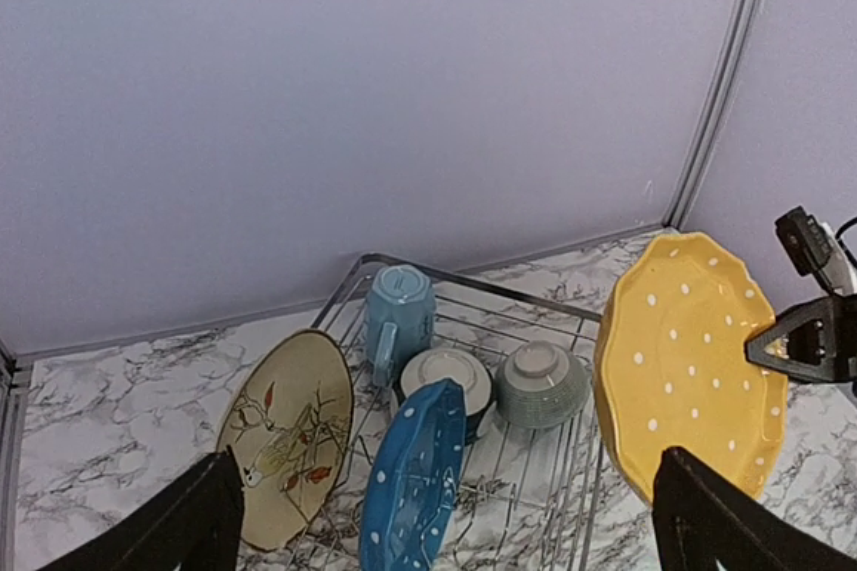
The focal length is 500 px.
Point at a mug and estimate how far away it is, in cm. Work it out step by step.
Pixel: (400, 301)
Endpoints: (367, 325), (432, 325)
Size in the image = 432 - 367 = 65 px
True size ≈ 7.0 cm
Depth = focal length × true size / size in the image = 500 × 7.0 / 65 = 53.8 cm
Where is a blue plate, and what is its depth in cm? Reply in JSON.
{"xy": [410, 530], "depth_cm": 35.8}
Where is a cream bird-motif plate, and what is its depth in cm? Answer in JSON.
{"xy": [286, 426], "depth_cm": 39.3}
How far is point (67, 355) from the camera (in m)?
0.53
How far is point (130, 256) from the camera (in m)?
0.53
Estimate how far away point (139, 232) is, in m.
0.52
